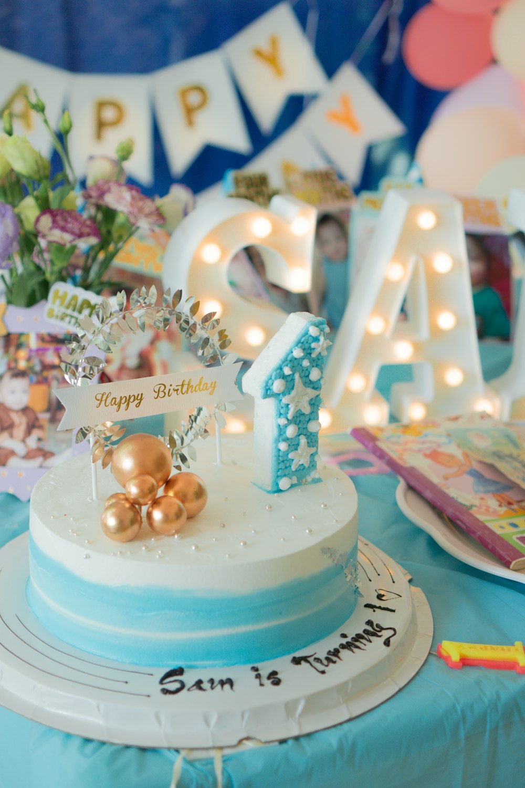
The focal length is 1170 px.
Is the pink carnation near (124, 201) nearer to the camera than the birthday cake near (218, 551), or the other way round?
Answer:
The birthday cake is closer to the camera.
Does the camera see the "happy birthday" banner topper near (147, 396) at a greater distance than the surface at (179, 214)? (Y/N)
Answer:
N
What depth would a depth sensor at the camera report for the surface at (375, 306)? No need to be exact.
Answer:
Approximately 122 cm.
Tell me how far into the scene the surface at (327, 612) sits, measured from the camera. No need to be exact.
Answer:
Depth: 81 cm.
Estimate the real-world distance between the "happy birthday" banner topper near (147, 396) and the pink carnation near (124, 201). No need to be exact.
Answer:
I get 27 cm.
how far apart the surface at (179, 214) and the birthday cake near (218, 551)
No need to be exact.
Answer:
Just about 47 cm.
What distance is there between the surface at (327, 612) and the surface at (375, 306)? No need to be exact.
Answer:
I get 48 cm.
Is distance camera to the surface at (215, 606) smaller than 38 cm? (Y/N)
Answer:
N
